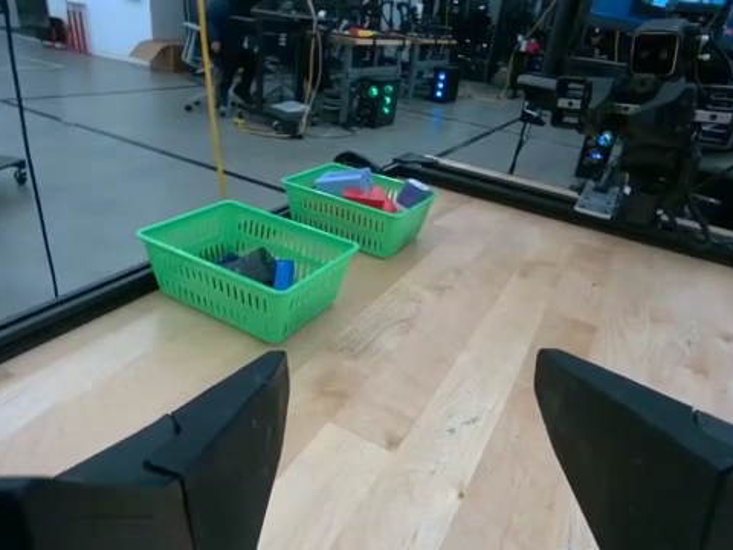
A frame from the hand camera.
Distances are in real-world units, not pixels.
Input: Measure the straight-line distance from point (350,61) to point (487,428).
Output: Measured in 3D, the distance from point (350,61) to point (487,428) is 482.6 cm.
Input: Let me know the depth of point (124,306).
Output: Measured from the camera, point (124,306) is 40.0 cm away.
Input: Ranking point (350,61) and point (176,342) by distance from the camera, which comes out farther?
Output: In terms of distance to the camera, between point (350,61) and point (176,342) the larger belongs to point (350,61).
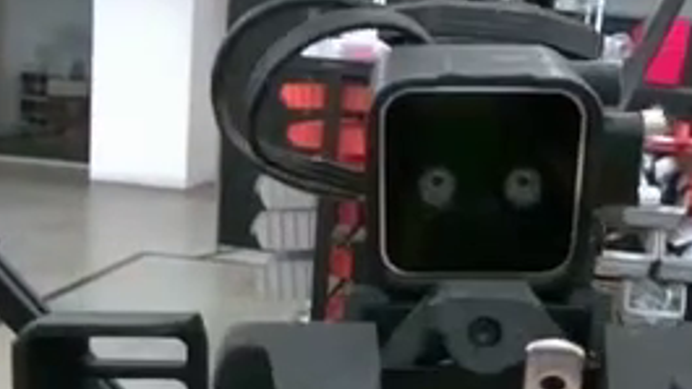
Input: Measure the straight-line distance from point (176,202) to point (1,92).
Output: Measured in 3D, the distance from point (176,202) to point (1,92) is 132.9 cm.
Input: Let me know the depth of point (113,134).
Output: Measured from the camera, point (113,134) is 546.6 cm away.
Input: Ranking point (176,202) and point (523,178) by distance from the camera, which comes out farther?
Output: In terms of distance to the camera, between point (176,202) and point (523,178) the larger belongs to point (176,202).
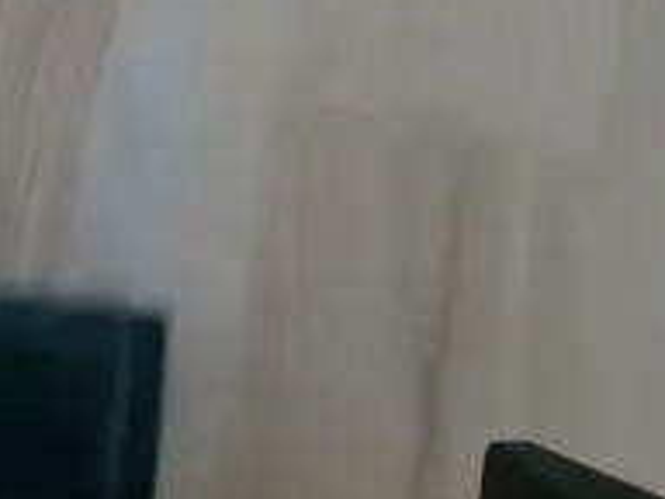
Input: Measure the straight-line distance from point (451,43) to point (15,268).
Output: Measured in 3D, the distance from point (451,43) to point (15,268) is 6.6 cm.
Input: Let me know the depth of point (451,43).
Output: Measured from the camera, point (451,43) is 15.7 cm away.
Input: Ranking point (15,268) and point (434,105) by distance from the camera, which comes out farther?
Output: In terms of distance to the camera, between point (15,268) and point (434,105) the larger belongs to point (434,105).
